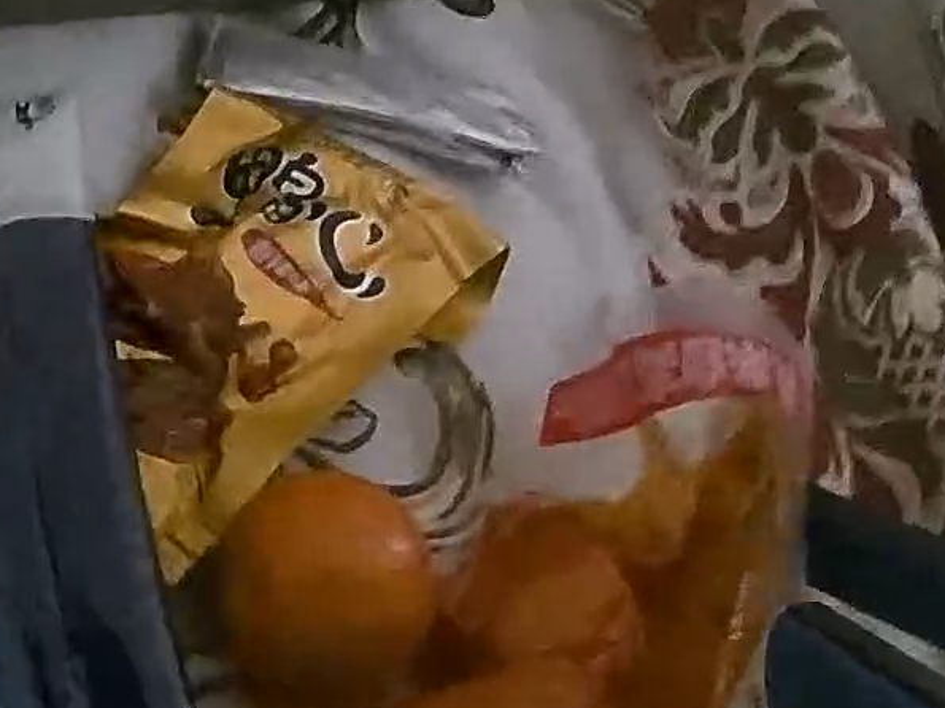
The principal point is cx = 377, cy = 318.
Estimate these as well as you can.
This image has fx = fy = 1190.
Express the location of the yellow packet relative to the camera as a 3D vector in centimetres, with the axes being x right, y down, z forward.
(-1.8, -1.2, 19.9)
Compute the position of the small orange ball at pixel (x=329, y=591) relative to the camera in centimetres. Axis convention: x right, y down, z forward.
(-0.8, 3.8, 16.9)
